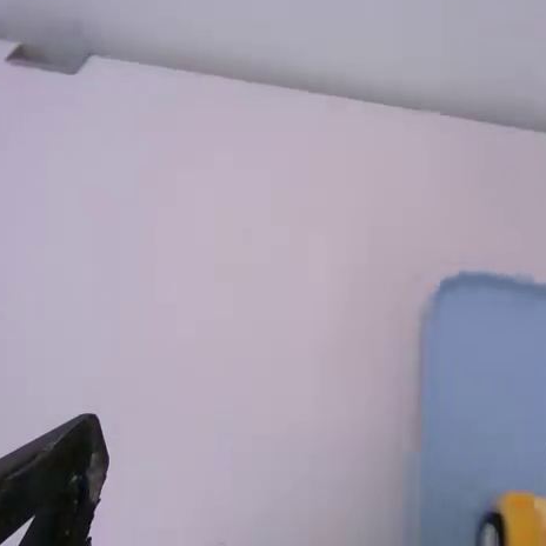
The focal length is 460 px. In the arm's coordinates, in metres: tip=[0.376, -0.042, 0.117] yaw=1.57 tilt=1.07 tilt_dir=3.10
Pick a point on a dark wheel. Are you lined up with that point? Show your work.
Dark wheel: at (487, 528)
Spot straight below the gripper: (309, 526)
Error right in the image ≈ 0.082 m
Error up in the image ≈ -0.003 m
Image right, in the arm's axes = (cos(yaw), sin(yaw)) = (cos(1.57), sin(1.57)) = (0.001, 1.000)
Image up, in the arm's axes = (-sin(yaw), cos(yaw)) = (-1.000, 0.001)
Move = error right × image right + error up × image up = 0.082 × (0.001, 1.000) + (-0.003) × (-1.000, 0.001) = (0.003, 0.082) m
New position = tip + move = (0.376, -0.042) + (0.003, 0.082) = (0.379, 0.040) m
Distance to move = √(0.003² + 0.082²) = 0.082 m
Lined up (within 0.02 m)? 0.082 ≥ 0.02, so no
